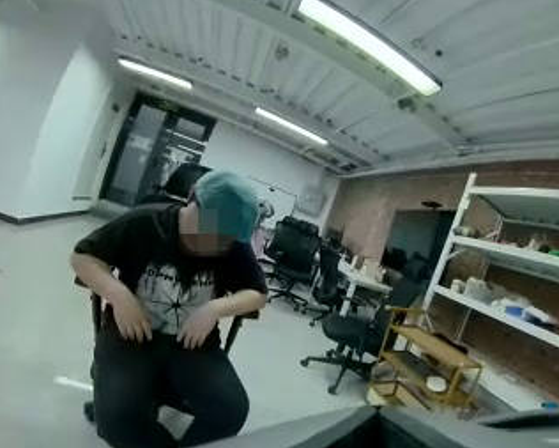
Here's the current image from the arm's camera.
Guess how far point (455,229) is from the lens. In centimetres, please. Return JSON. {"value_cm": 172.8}
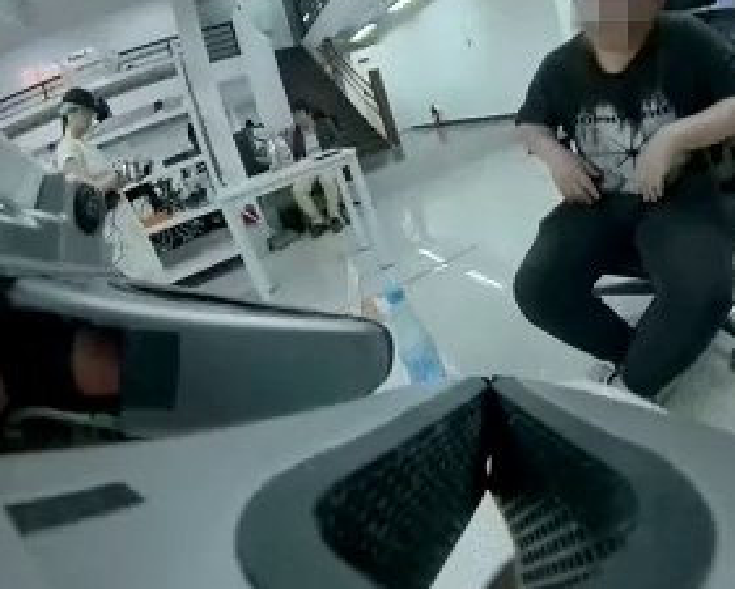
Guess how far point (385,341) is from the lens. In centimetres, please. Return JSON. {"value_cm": 12.9}
